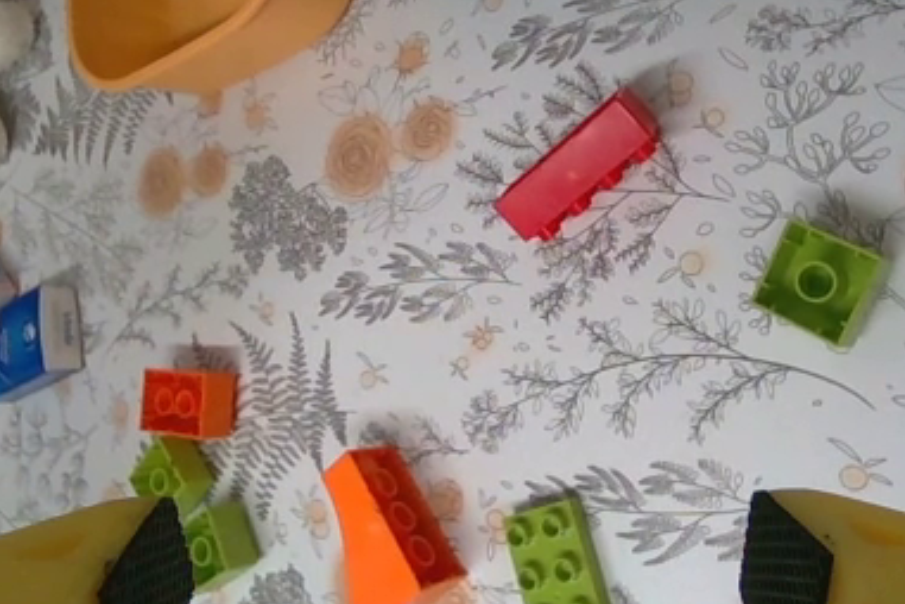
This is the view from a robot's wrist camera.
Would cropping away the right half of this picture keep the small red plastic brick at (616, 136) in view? No
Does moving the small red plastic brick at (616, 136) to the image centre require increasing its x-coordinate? No
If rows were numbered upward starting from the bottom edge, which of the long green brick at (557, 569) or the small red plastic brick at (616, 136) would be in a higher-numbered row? The small red plastic brick
